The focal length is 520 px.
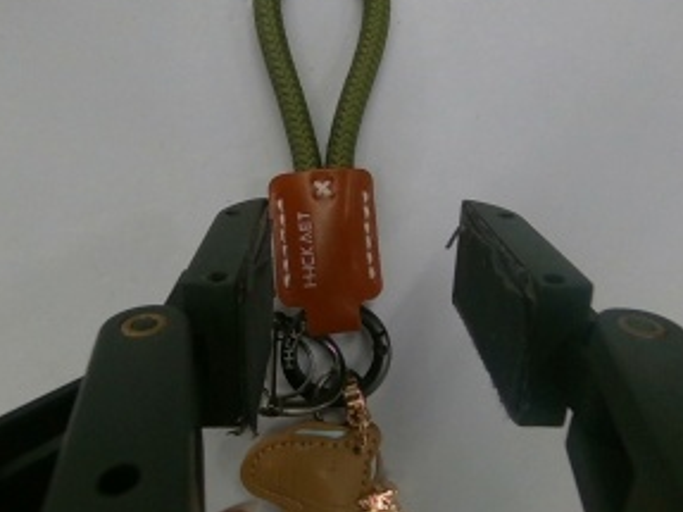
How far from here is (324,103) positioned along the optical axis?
13.7cm

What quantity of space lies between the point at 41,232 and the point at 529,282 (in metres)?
0.115

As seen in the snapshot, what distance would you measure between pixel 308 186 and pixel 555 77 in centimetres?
7.9

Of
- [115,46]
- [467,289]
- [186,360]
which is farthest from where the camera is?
[115,46]

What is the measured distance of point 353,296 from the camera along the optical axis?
12.8 centimetres

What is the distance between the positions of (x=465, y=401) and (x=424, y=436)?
15 millimetres

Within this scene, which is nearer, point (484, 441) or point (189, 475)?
point (189, 475)

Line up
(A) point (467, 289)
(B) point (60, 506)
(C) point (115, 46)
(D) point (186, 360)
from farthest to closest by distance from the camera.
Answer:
(C) point (115, 46), (A) point (467, 289), (D) point (186, 360), (B) point (60, 506)

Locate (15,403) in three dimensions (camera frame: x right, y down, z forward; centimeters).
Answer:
(-8.2, 3.7, 12.8)

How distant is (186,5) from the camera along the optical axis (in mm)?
131

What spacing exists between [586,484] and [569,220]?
0.298 ft

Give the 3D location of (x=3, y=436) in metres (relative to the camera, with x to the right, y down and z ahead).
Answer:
(-0.043, 0.023, 0.064)

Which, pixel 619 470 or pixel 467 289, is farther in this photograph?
pixel 467 289

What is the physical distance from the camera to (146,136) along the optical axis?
13.1cm

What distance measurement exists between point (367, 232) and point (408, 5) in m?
0.064

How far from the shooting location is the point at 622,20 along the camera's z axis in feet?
0.483

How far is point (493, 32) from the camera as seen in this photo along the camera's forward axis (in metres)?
0.142

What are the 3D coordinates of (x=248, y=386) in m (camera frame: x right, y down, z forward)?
(-0.015, 0.021, 0.082)

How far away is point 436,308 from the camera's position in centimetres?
14.2

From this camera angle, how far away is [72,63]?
0.128 m

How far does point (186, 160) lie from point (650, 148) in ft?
0.429

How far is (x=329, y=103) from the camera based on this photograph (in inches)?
5.38

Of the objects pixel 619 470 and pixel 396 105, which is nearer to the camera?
pixel 619 470
